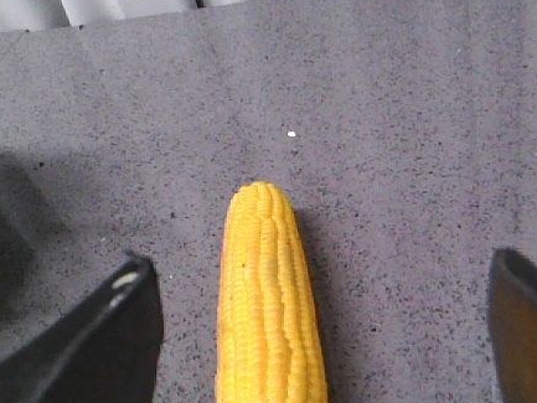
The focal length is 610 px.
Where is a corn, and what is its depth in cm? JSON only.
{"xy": [269, 377], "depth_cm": 26.0}
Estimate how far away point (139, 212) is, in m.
0.43
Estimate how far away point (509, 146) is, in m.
0.42
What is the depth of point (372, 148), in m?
0.44
